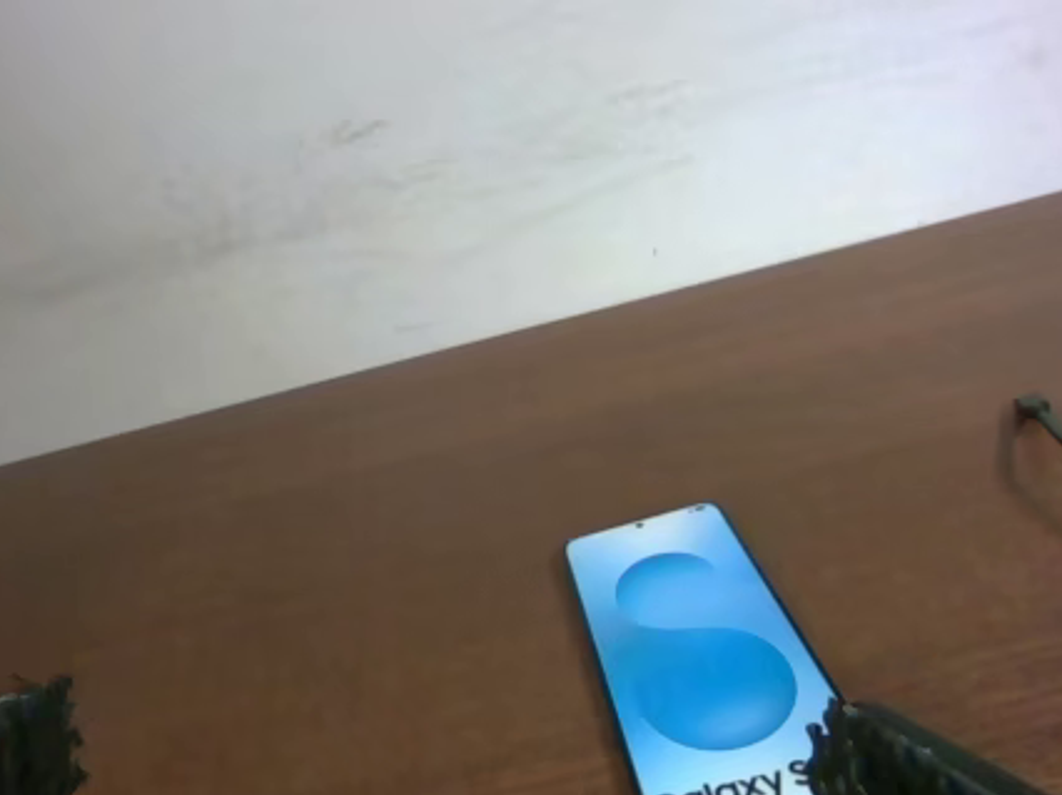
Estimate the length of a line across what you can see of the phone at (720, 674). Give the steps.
Actual span: about 7.4 cm
Endpoints: (614, 706), (809, 648)
Span in pixels = sqrt((809 - 614)^2 + (706 - 648)^2) = 203 px
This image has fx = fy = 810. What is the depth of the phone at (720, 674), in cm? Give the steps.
Distance = focal length * actual span / span in pixels = 810 * 7.4 / 203 = 29.5 cm
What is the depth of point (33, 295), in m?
0.594
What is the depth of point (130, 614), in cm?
43.6
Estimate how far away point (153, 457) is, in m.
0.599
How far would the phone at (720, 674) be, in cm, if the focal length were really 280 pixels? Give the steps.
Distance = focal length * actual span / span in pixels = 280 * 7.4 / 203 = 10.2 cm
